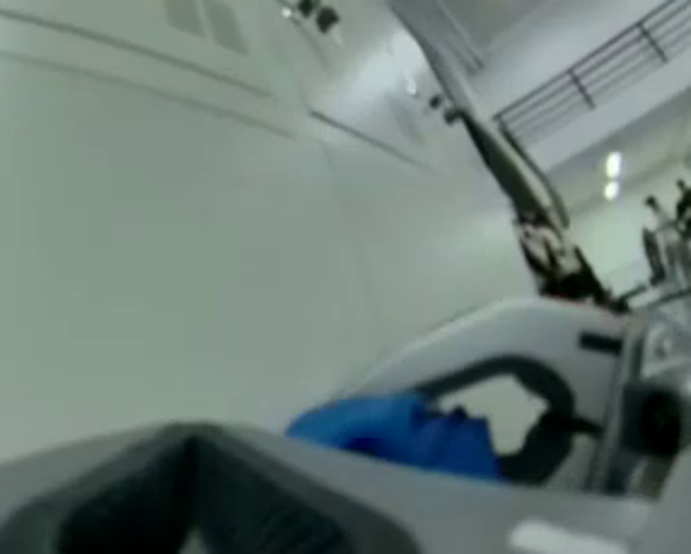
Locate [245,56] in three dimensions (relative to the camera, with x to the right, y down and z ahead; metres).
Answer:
(-0.060, -0.155, 0.225)

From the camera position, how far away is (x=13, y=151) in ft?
0.28

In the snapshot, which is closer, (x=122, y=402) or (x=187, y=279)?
(x=122, y=402)

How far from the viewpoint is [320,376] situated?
7.00 inches

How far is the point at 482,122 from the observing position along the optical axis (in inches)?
62.85

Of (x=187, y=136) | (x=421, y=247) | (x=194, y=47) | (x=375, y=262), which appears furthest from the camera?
(x=421, y=247)

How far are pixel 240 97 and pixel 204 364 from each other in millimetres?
161

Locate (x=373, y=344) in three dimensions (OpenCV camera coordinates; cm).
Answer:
(1.7, 3.9, 22.2)

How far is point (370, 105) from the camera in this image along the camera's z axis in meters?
0.37

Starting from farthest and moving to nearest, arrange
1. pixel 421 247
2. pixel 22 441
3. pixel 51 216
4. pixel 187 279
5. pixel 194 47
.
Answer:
pixel 421 247 → pixel 194 47 → pixel 187 279 → pixel 51 216 → pixel 22 441

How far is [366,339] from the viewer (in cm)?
21.7

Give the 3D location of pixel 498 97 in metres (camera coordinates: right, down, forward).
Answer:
(2.592, -2.699, 5.745)

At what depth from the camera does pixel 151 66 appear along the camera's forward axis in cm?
15.3

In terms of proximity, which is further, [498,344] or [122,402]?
[498,344]

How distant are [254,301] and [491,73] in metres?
6.76

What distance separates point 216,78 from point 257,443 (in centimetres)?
19.7

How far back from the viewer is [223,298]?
14.5 centimetres

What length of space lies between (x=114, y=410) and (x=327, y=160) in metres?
0.21

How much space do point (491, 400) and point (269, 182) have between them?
291mm

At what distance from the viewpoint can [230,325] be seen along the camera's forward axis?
0.473 feet

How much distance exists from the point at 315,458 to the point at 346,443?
0.98 inches

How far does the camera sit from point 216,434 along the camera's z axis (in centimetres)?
10.3

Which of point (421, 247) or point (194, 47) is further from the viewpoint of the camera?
point (421, 247)
